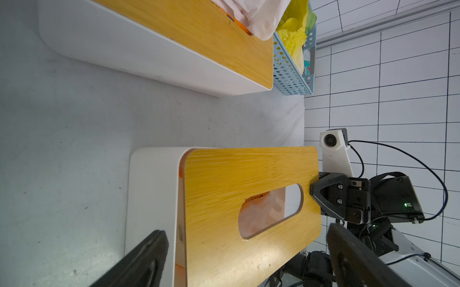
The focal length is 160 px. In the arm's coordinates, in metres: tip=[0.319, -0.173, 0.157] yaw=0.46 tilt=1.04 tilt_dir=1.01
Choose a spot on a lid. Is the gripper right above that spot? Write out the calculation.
Lid: at (236, 198)
Going straight down, the gripper lands at: (199, 220)
Error right in the picture ≈ 0.035 m
Error up in the picture ≈ 0.006 m
Picture right, in the arm's axes = (cos(yaw), sin(yaw)) = (cos(0.46), sin(0.46)) = (0.896, 0.444)
Picture up, in the arm's axes = (-sin(yaw), cos(yaw)) = (-0.444, 0.896)
Move = error right * picture right + error up * picture up = 0.035 * (0.896, 0.444) + 0.006 * (-0.444, 0.896) = (0.029, 0.021) m
Goal = tip + move = (0.319, -0.173) + (0.029, 0.021) = (0.348, -0.152) m
Distance to move = sqrt(0.029^2 + 0.021^2) = 0.036 m
Lined up (within 0.02 m)? 0.036 >= 0.02, so no
